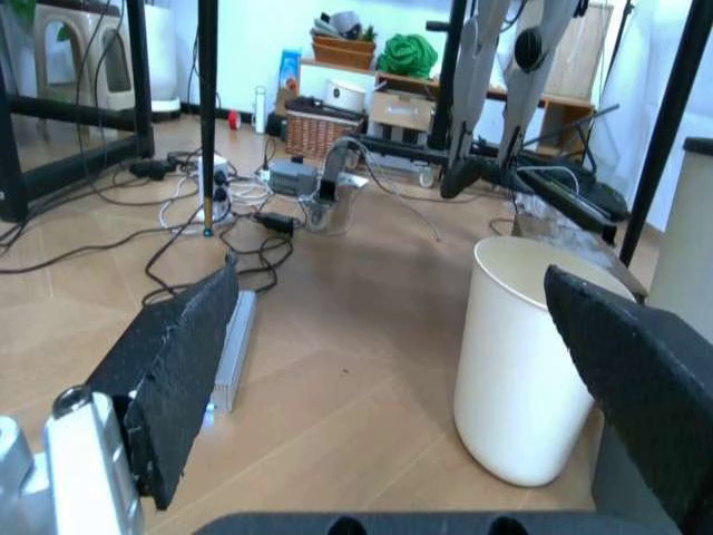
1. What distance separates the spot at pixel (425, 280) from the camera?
1.101 m
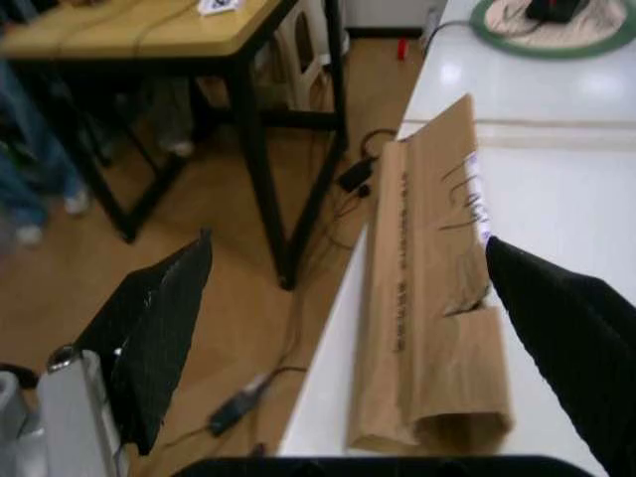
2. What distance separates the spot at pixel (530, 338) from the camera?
0.098 m
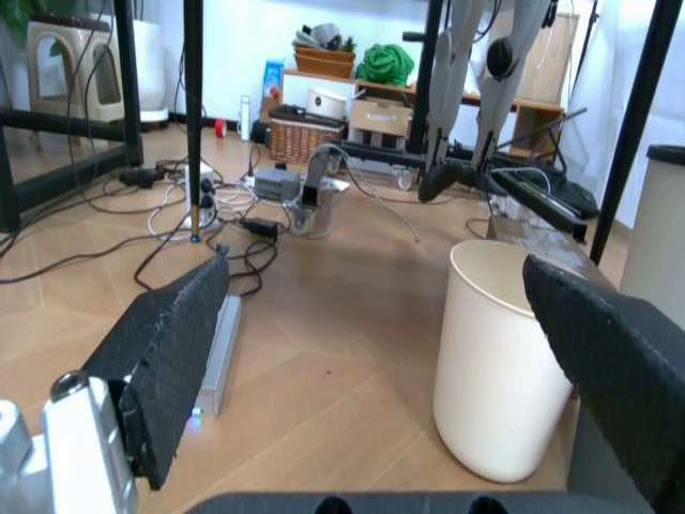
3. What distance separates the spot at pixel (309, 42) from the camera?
2.220 m
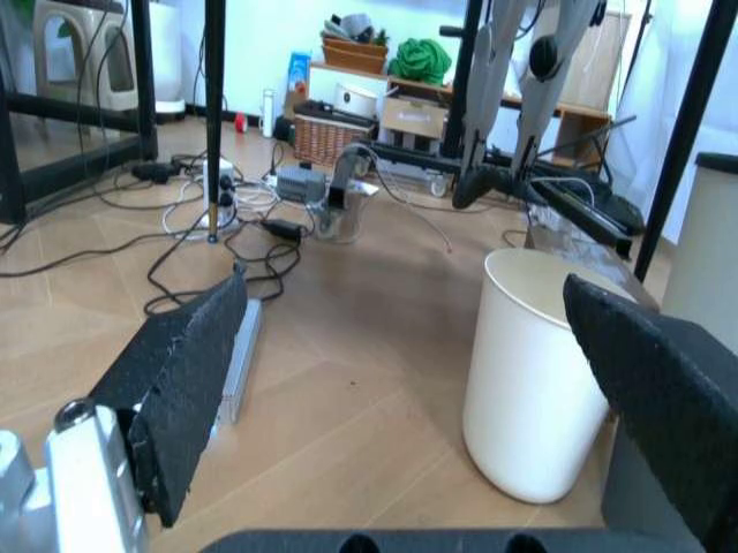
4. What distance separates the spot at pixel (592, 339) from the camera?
0.104 m
